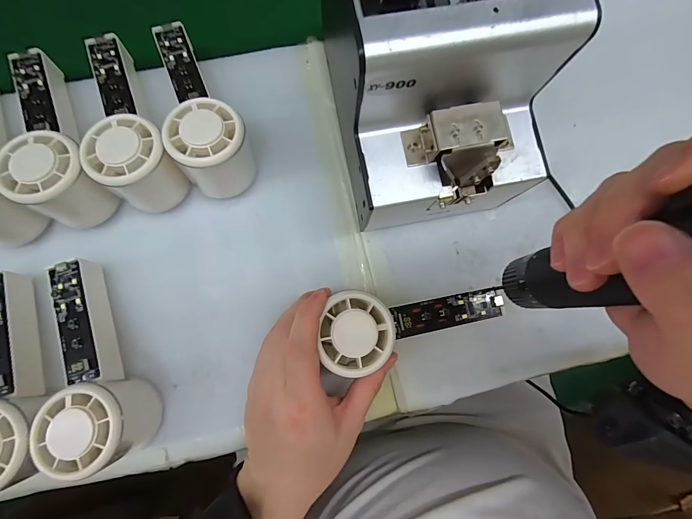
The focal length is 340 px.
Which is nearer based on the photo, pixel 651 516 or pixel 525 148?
pixel 525 148

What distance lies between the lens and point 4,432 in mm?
215

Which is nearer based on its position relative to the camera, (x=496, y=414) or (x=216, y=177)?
(x=216, y=177)

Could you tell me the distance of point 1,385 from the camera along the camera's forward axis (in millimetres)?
233

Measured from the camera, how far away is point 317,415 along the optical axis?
0.210 meters

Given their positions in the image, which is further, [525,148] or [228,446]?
[228,446]

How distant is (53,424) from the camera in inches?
8.45

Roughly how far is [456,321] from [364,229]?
106 millimetres

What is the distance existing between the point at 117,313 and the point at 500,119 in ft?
1.046

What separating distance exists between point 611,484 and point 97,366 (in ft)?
2.596

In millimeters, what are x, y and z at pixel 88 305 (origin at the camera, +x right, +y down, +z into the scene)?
(-193, 35, 253)

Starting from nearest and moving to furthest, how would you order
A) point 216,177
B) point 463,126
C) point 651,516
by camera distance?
1. point 463,126
2. point 216,177
3. point 651,516

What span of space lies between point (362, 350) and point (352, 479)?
0.162m

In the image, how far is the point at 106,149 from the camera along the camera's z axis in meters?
0.239

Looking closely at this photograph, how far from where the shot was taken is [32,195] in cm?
23.2

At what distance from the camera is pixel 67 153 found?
0.799 ft

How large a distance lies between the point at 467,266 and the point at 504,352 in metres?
0.076

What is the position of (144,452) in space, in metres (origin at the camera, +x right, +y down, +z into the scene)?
(-0.161, 0.154, 0.269)

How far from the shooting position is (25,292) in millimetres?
270

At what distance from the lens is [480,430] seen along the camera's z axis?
0.378 m

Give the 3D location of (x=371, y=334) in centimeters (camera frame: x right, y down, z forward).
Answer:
(1.7, 5.0, 22.6)

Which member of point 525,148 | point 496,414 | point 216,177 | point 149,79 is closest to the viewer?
point 525,148

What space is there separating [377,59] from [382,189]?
77 millimetres
